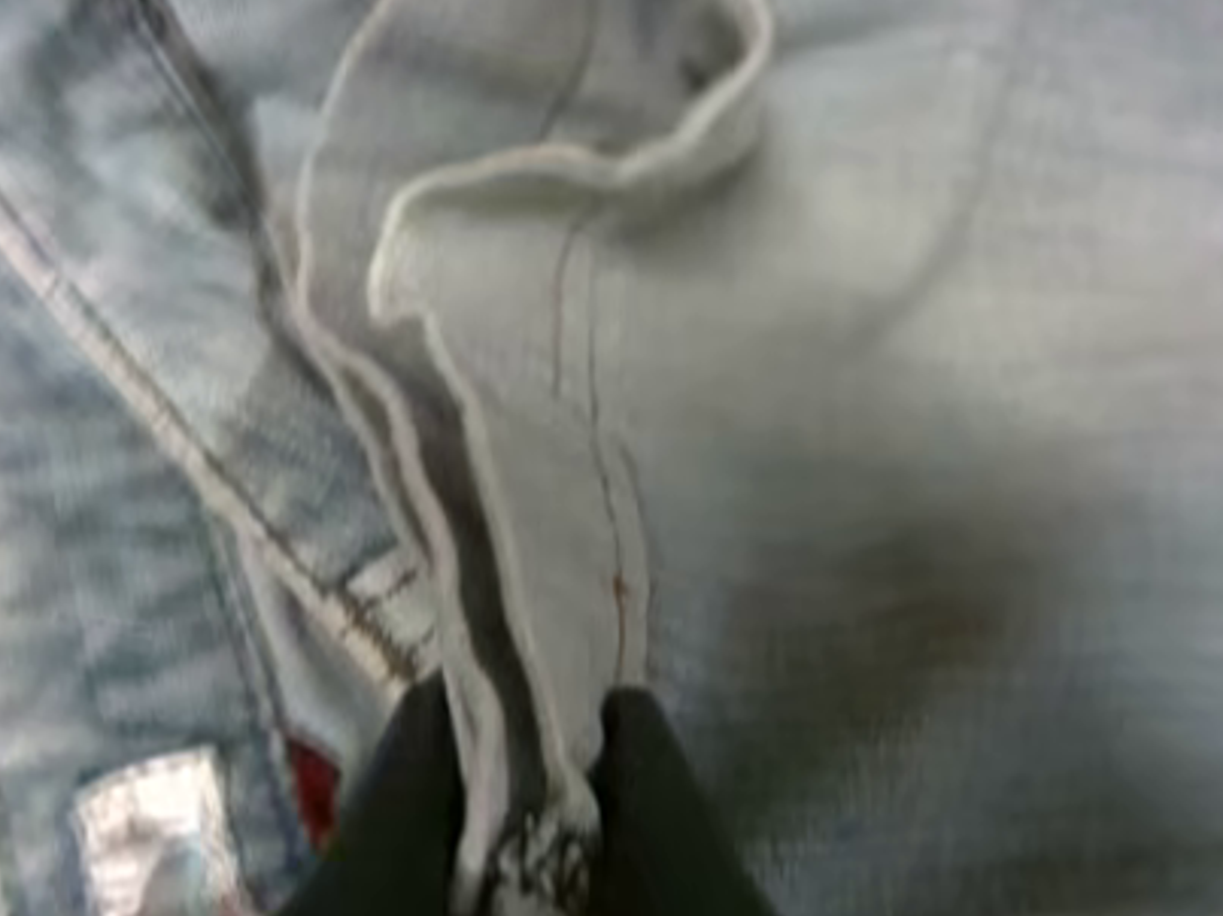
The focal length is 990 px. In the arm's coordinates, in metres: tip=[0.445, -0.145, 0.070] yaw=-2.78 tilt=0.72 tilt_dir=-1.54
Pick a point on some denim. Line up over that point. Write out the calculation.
Denim: pixel (617, 265)
Going straight down, the gripper lands at: (407, 680)
Error right in the picture ≈ 0.037 m
Error up in the picture ≈ 0.077 m
Picture right, in the arm's axes = (cos(yaw), sin(yaw)) = (cos(-2.78), sin(-2.78)) = (-0.935, -0.354)
Picture up, in the arm's axes = (-sin(yaw), cos(yaw)) = (0.354, -0.935)
Move = error right × picture right + error up × picture up = 0.037 × (-0.935, -0.354) + 0.077 × (0.354, -0.935) = (-0.007, -0.085) m
Goal = tip + move = (0.445, -0.145) + (-0.007, -0.085) = (0.438, -0.230) m
Length of the move = √((-0.007)² + (-0.085)²) = 0.085 m
Lined up before the move (within 0.02 m)? 0.085 ≥ 0.02, so no
